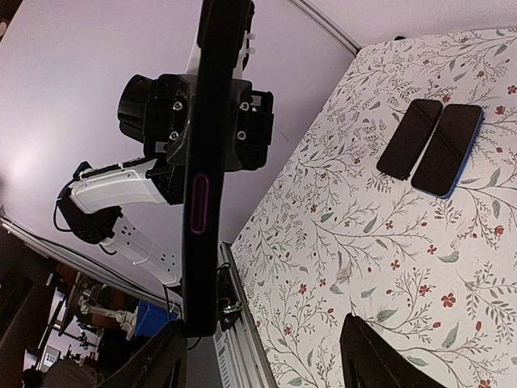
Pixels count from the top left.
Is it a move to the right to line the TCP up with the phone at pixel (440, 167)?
Yes

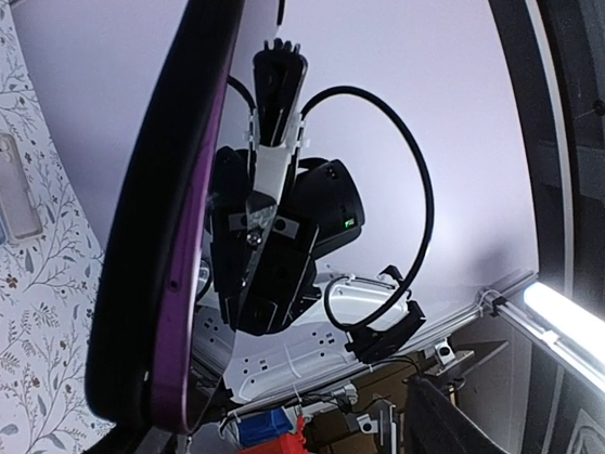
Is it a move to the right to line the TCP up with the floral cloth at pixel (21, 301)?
No

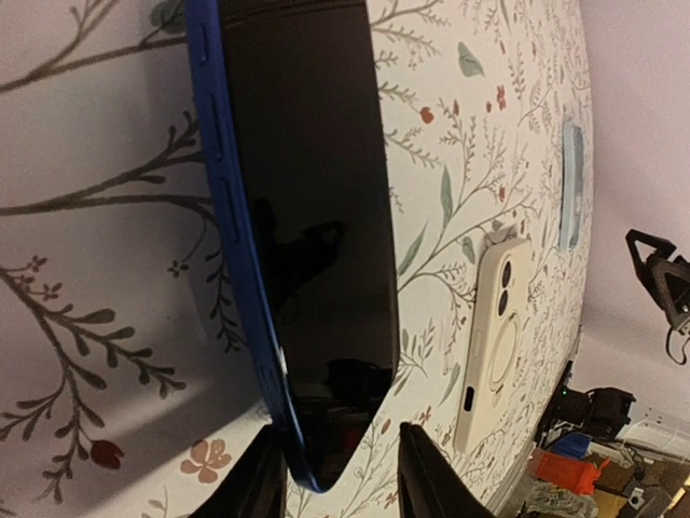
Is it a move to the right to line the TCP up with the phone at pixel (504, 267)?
Yes

